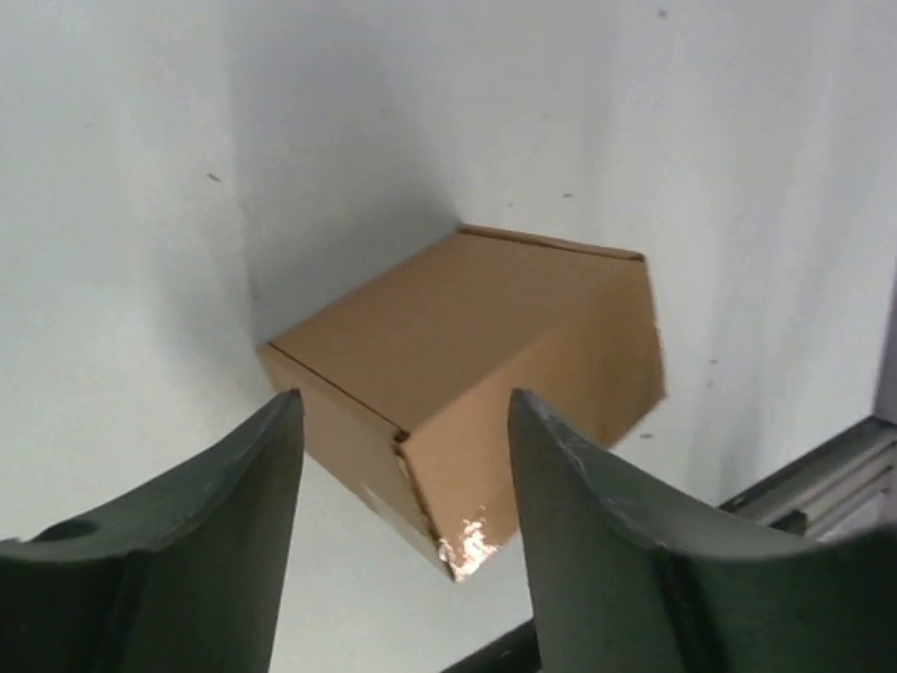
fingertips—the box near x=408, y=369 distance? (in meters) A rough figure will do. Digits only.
0.06
